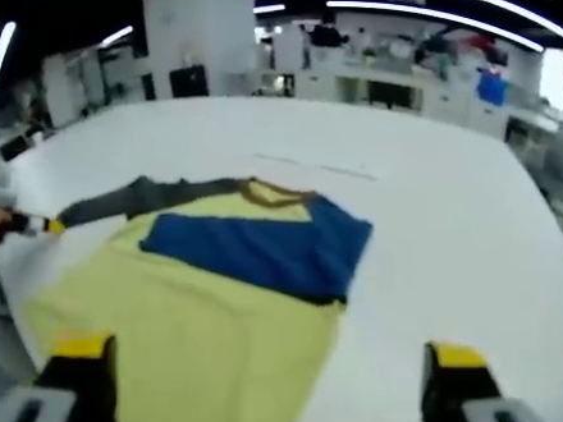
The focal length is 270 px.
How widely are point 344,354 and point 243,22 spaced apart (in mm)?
3250

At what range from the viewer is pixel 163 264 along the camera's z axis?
0.324 m

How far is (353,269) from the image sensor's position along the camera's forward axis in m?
0.307

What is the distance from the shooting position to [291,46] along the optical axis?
209.6cm

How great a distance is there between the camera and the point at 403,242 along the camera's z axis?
1.134ft

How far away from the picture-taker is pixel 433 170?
52.7 cm

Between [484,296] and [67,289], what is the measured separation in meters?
0.554

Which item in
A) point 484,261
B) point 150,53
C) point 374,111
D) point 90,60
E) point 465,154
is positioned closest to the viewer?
point 484,261

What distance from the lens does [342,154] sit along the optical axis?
1.940ft

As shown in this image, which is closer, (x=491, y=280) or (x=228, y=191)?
(x=491, y=280)

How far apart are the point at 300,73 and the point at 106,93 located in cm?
485.3

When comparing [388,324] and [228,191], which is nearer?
[388,324]

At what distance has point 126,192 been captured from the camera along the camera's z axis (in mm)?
487

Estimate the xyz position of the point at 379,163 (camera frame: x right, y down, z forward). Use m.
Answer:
(0.215, -0.105, 0.556)

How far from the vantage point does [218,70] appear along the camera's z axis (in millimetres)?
2420

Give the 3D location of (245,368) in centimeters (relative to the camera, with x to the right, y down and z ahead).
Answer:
(-3.1, 14.2, 21.1)

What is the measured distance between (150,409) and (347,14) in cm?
661.2

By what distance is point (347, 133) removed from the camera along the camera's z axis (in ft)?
2.347

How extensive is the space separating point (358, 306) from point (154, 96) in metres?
3.237

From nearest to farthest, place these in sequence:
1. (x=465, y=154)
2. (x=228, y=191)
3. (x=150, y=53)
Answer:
(x=228, y=191) < (x=465, y=154) < (x=150, y=53)

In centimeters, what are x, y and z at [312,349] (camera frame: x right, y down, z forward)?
(3.1, 12.9, 22.7)

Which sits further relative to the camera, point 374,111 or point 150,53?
point 150,53

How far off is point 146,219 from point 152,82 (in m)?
2.890
